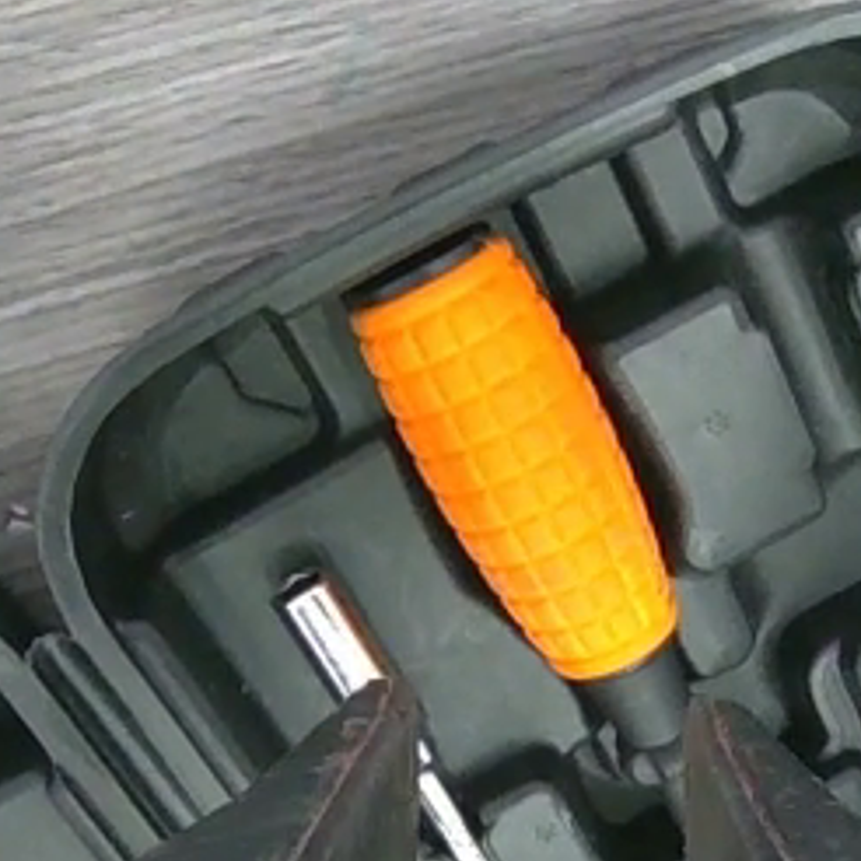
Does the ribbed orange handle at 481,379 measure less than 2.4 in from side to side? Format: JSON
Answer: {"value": true}
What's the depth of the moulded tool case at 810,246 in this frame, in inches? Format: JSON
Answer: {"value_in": 8}
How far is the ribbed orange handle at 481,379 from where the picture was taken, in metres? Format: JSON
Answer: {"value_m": 0.18}
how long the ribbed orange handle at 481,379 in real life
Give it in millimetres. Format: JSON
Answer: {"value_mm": 61}
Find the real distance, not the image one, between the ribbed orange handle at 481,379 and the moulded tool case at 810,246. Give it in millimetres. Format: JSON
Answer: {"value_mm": 54}
